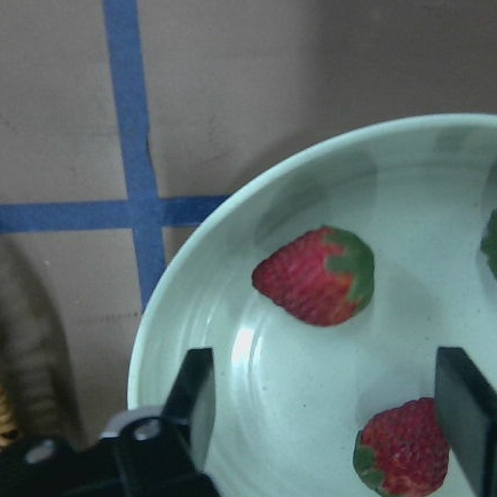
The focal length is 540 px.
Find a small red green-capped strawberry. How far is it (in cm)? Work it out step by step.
Position in the image: (320, 276)
Endpoints: (286, 310), (358, 238)
Size in pixels = √((358 - 286)² + (310 - 238)²) = 102 px
Real size ≈ 3.3 cm
Distance = focal length · real size / size in pixels = 540 · 3.3 / 102 = 17.5 cm
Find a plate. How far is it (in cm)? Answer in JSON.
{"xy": [417, 184], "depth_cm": 16.9}
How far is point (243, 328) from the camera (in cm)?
18.5
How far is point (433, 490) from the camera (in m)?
0.18
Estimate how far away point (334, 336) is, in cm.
19.0
